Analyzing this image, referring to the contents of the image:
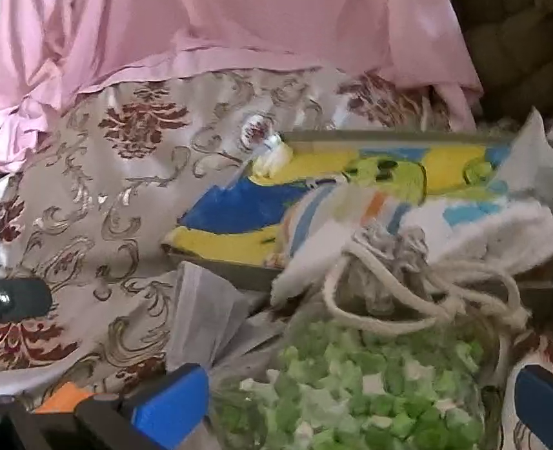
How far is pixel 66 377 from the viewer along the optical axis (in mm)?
333

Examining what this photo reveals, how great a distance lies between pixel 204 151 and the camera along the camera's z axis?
2.101ft

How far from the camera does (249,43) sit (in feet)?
3.09

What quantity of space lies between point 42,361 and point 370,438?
11.94 inches

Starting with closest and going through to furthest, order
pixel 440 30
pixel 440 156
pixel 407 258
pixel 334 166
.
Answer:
1. pixel 407 258
2. pixel 440 156
3. pixel 334 166
4. pixel 440 30

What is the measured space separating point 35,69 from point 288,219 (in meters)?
0.95

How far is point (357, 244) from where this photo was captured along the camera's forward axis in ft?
0.79

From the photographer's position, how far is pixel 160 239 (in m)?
0.53

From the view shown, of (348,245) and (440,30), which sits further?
(440,30)

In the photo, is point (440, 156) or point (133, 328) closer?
point (133, 328)

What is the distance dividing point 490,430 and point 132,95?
733mm

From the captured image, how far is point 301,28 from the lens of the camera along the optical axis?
3.169ft

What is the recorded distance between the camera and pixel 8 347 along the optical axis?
0.39 meters

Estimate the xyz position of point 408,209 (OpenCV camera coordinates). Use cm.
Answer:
(11.8, -1.5, 42.1)

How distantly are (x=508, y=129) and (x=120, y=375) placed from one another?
60.2 cm

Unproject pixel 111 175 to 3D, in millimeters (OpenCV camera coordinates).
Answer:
(-225, -68, 623)

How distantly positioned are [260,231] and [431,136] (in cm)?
23.1

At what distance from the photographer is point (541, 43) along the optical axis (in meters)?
0.58

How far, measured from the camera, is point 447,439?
189 mm

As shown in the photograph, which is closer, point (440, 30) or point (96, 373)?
point (96, 373)

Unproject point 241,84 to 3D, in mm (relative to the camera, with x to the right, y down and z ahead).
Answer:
(-59, -220, 731)

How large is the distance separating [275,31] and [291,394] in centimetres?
89.0

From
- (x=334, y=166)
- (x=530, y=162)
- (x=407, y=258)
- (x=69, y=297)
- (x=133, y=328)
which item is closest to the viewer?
(x=407, y=258)
